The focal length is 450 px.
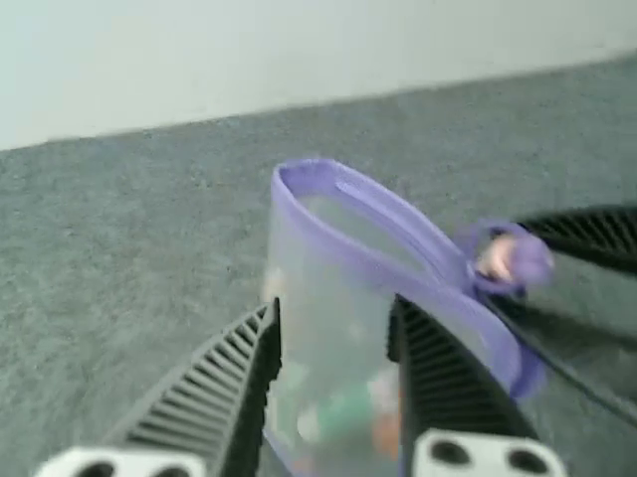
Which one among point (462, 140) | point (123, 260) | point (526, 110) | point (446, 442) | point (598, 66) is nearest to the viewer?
point (446, 442)

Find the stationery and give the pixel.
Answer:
(348, 412)

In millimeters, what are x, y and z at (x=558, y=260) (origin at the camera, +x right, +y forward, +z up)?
(228, 427, -20)

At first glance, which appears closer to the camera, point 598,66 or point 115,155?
point 115,155

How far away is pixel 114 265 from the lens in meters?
0.392

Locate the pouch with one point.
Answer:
[328,258]

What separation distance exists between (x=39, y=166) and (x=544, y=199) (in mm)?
523

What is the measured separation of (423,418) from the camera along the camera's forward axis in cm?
8.3

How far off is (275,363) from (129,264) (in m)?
0.306

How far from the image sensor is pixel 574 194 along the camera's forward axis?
48.3 cm

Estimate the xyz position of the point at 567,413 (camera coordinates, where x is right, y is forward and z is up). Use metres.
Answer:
(0.188, 0.339, -0.131)

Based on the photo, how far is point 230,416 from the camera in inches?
3.42

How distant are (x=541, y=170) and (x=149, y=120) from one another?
439mm

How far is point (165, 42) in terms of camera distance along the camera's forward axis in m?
0.441

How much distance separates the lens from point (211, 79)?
1.595 feet

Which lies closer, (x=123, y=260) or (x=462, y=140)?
(x=123, y=260)

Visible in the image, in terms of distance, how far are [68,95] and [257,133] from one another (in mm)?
191

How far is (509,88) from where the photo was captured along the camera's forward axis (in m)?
0.597

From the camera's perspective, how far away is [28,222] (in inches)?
16.33
